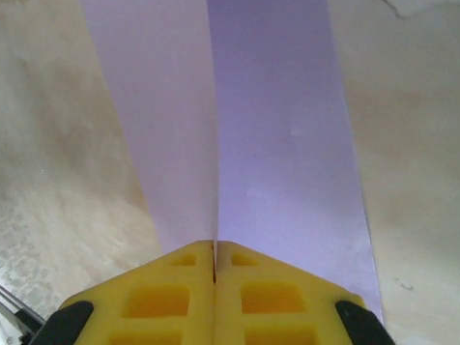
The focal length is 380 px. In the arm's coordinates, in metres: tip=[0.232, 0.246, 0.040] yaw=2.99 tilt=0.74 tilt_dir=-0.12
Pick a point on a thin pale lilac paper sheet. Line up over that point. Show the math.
Thin pale lilac paper sheet: pixel (292, 207)
Going straight down, the gripper lands at: (281, 199)
Gap right in the picture ≈ 0.003 m
Gap up in the picture ≈ -0.002 m
Picture right, in the arm's axes = (cos(yaw), sin(yaw)) = (cos(2.99), sin(2.99)) = (-0.989, 0.151)
Picture up, in the arm's axes = (-sin(yaw), cos(yaw)) = (-0.151, -0.989)
Move = gap right * picture right + gap up * picture up = 0.003 * (-0.989, 0.151) + (-0.002) * (-0.151, -0.989) = (-0.003, 0.002) m
Target = tip + move = (0.232, 0.246) + (-0.003, 0.002) = (0.229, 0.248) m
Length of the move = sqrt((-0.003)^2 + 0.002^2) = 0.004 m
Lined up before the move (within 0.02 m)? 0.004 < 0.02, so yes
